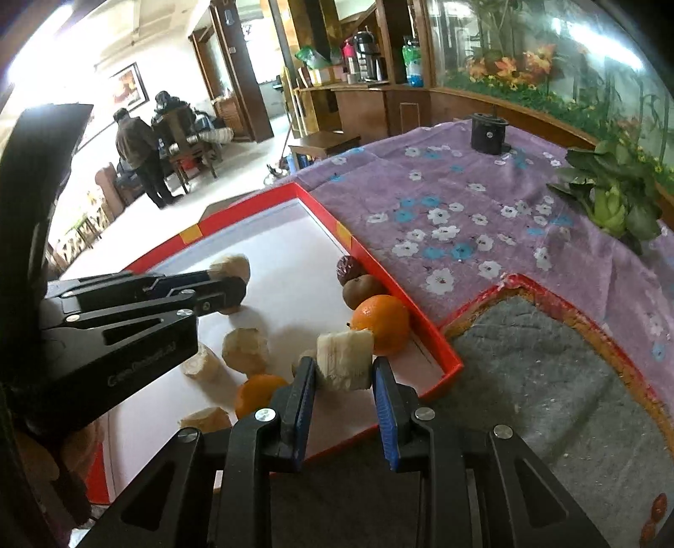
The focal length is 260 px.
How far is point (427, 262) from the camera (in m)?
0.203
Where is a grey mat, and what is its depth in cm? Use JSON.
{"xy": [548, 380], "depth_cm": 12.0}
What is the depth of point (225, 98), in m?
2.754
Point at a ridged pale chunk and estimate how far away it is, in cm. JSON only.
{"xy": [343, 365], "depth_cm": 11.2}
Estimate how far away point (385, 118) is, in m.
1.151
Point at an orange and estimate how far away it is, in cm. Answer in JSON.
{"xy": [381, 323], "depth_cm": 13.4}
